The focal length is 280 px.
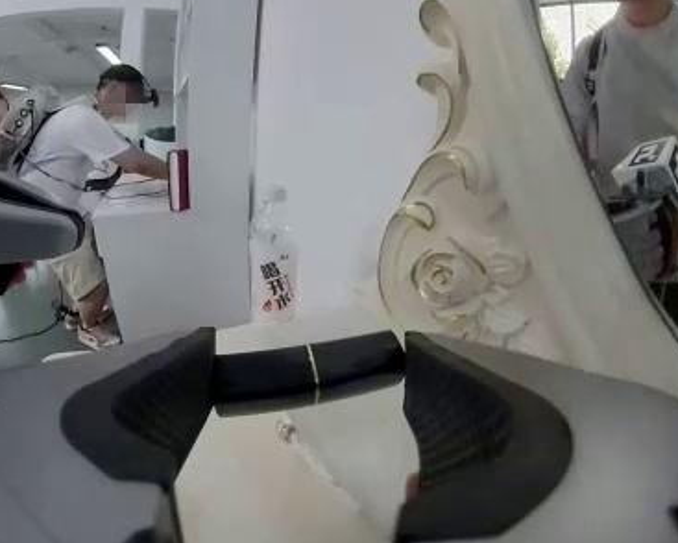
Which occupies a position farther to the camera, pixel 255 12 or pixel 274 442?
pixel 255 12

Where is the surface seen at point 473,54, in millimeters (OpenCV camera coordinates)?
(99, -143, 146)

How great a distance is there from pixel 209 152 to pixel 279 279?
2.567ft

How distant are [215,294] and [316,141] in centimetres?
88.6

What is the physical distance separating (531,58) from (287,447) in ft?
1.246

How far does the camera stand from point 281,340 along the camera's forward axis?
28.9 cm

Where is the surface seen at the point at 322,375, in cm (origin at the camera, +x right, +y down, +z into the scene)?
(-0.6, 3.8, 10.3)

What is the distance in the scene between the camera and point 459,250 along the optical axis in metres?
0.211

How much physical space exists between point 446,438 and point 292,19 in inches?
31.82

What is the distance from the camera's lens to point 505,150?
158 mm

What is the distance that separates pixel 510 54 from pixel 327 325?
0.295 meters

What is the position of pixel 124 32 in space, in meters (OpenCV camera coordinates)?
(-1.982, -2.081, 1.485)

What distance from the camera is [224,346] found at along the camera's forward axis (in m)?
0.382

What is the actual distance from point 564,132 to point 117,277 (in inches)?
48.67

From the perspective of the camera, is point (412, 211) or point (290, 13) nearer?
point (412, 211)

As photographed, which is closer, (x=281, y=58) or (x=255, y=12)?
(x=281, y=58)

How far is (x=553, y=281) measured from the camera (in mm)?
159

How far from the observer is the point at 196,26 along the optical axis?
2.055 ft

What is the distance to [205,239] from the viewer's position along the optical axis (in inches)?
40.06

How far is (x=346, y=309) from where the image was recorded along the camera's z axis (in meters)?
0.345

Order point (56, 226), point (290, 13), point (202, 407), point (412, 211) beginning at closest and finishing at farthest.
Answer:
point (202, 407)
point (56, 226)
point (412, 211)
point (290, 13)

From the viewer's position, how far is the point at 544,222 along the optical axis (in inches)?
5.98

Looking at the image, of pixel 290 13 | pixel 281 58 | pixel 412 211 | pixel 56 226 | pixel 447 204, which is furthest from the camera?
pixel 281 58
